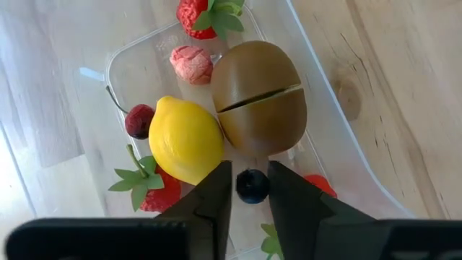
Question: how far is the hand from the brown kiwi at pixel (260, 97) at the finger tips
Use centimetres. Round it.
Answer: About 4 centimetres.

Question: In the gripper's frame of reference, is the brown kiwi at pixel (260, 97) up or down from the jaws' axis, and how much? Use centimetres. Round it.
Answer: Up: 3 centimetres.

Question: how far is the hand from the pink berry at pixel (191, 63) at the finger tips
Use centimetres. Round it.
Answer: About 8 centimetres.

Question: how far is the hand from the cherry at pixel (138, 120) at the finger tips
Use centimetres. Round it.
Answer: About 9 centimetres.

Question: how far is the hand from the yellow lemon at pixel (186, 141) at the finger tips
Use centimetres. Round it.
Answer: About 4 centimetres.

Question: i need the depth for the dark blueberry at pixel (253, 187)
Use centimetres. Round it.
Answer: About 10 centimetres.

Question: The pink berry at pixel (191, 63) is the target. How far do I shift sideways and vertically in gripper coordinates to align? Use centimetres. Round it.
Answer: Left: 4 centimetres / up: 5 centimetres.

